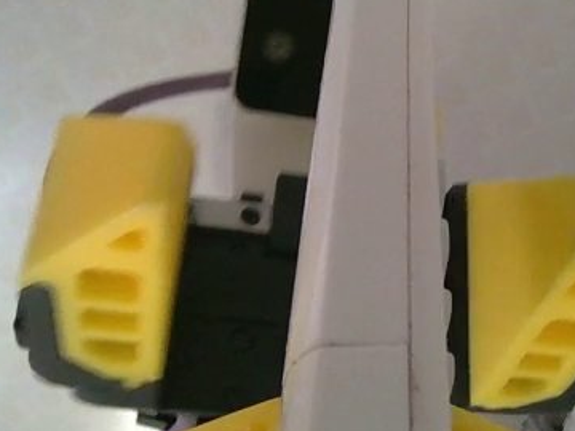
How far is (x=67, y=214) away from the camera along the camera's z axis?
10.9 cm

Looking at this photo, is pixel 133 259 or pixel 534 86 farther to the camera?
pixel 534 86

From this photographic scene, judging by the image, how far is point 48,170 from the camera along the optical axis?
115 mm

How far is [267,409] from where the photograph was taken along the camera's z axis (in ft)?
0.285

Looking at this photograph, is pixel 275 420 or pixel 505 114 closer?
pixel 275 420

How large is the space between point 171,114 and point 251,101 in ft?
1.381

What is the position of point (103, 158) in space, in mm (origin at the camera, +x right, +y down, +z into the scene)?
(-31, -10, 109)

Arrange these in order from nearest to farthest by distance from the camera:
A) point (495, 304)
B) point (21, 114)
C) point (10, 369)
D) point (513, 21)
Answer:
point (495, 304) → point (513, 21) → point (21, 114) → point (10, 369)

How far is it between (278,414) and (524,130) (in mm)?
602

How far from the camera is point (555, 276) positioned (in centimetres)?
11.0

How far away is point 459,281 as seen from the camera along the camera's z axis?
0.162m

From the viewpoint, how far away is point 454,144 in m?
0.628

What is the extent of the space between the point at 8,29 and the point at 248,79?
51.0 centimetres

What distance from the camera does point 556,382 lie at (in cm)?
13.3

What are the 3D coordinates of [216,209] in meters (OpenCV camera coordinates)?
(-0.020, -0.002, 0.182)

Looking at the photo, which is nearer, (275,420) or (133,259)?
(275,420)

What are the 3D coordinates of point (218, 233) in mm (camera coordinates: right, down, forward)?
(-19, 5, 177)

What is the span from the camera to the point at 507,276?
0.131m

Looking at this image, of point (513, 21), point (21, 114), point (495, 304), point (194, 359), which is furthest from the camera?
point (21, 114)

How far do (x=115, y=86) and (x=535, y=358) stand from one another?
0.561 meters

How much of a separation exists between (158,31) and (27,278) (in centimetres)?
53.5

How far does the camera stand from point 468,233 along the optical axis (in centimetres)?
15.9
